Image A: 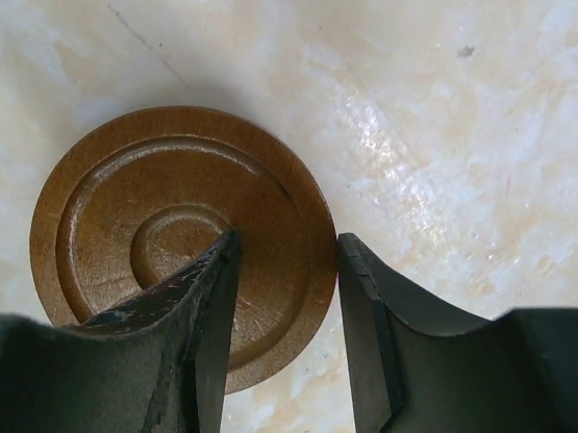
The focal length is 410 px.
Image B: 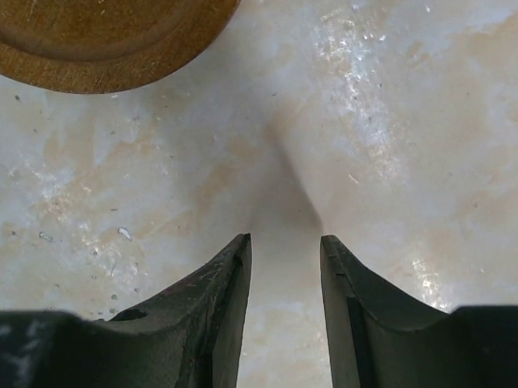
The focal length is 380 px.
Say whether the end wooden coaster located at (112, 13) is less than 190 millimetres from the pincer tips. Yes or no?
yes
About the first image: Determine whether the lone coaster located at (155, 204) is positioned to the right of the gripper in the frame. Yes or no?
no
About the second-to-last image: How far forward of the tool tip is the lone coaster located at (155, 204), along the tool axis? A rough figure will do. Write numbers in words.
seven millimetres
